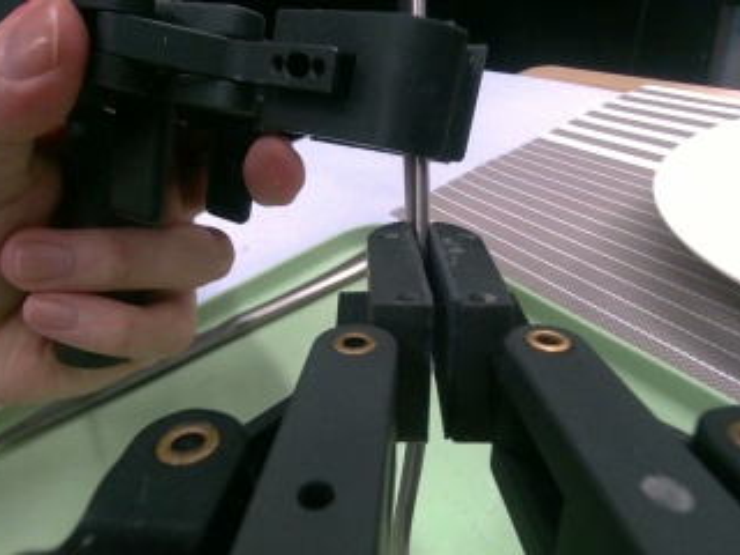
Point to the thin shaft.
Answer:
(417,190)

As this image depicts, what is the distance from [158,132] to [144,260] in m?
0.04

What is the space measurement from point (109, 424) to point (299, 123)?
0.19 meters

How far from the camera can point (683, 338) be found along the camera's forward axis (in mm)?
211

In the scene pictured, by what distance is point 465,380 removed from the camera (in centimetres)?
8.0

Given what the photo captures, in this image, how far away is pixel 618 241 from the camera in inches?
10.78

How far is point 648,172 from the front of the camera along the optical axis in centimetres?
32.6

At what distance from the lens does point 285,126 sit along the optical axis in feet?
0.34

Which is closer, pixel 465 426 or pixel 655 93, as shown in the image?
pixel 465 426

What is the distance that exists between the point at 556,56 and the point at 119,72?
118.8cm

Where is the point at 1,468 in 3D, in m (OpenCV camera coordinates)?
(-0.160, 0.083, 0.222)

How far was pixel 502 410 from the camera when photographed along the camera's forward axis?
0.07m

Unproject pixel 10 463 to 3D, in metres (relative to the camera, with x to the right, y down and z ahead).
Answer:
(-0.157, 0.081, 0.222)

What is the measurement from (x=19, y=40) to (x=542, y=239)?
0.25m

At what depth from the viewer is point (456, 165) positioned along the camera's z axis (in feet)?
1.27

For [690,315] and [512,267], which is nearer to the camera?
[690,315]

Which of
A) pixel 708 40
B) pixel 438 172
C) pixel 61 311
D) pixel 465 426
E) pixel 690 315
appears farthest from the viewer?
pixel 708 40

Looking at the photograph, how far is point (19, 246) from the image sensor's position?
141 mm
